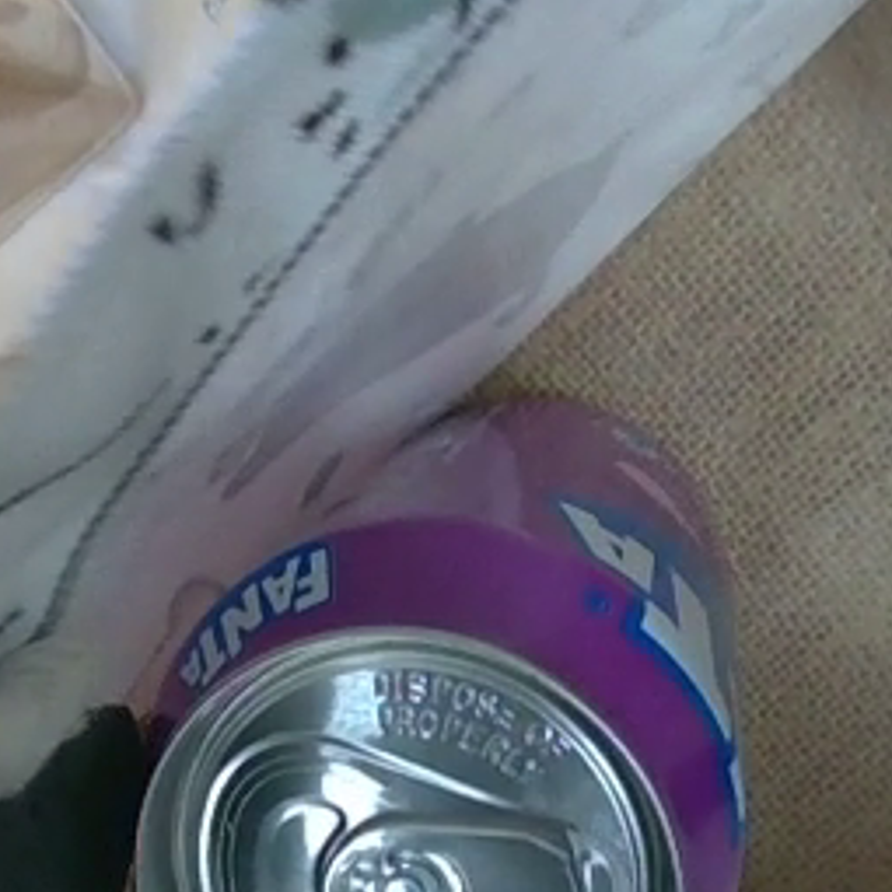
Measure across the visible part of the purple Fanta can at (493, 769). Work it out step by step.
Real size ~ 5.4 cm
Edges: (152, 795), (734, 751)
Size in pixels = sqrt((734 - 152)**2 + (795 - 751)**2) = 584 px
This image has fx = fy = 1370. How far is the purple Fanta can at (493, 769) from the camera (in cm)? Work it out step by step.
Depth = focal length * real size / size in pixels = 1370 * 5.4 / 584 = 12.7 cm
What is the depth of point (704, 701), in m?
0.132
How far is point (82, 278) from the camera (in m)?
0.238
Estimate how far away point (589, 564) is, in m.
0.136
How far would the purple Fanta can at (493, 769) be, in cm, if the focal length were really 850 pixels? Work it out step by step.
Depth = focal length * real size / size in pixels = 850 * 5.4 / 584 = 7.9 cm
